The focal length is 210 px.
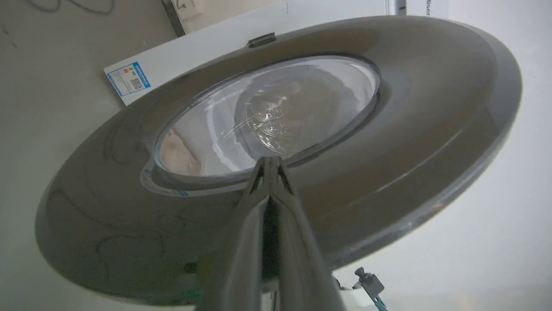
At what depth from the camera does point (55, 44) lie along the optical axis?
17.83 inches

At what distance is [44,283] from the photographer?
1.234ft

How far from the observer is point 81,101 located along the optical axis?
497 mm

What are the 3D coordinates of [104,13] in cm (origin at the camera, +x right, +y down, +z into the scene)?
(-48.6, -39.2, 57.8)

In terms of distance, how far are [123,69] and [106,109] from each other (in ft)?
0.391

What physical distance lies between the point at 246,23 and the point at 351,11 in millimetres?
222

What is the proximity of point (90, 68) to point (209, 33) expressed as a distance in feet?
1.080

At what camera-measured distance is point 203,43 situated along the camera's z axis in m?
0.502

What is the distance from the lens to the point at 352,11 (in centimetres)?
41.8

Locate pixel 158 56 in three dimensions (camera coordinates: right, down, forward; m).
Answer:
(-0.300, -0.242, 0.539)

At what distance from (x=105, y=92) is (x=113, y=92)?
0.025m

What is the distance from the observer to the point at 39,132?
0.410 metres

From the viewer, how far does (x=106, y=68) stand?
0.563m

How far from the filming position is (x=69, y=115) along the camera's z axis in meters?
0.468

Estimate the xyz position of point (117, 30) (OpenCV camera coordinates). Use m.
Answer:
(-0.470, -0.358, 0.614)

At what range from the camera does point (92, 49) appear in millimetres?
537

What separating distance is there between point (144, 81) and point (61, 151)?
0.849ft

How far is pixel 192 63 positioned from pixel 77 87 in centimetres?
28.0
